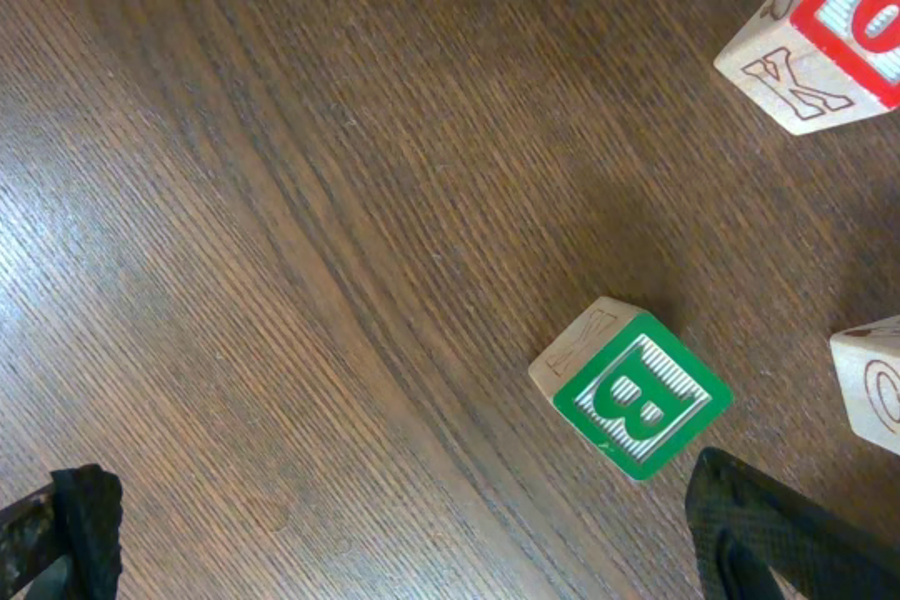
Gripper needs to face the block at (822, 57). What's the shift across and up/down?
Answer: right: 3.7 inches and up: 2.7 inches
Gripper needs to face the cube at (874, 349). What's the shift across and up/down?
Answer: right: 4.8 inches and up: 0.1 inches
How far does the arm still need to advance before the fingertips are even with the cube at (874, 349)?
Answer: ~1.7 inches
What is the projected distance from the fingertips to the block at (822, 57) along the approach direction?
Answer: ~2.2 inches
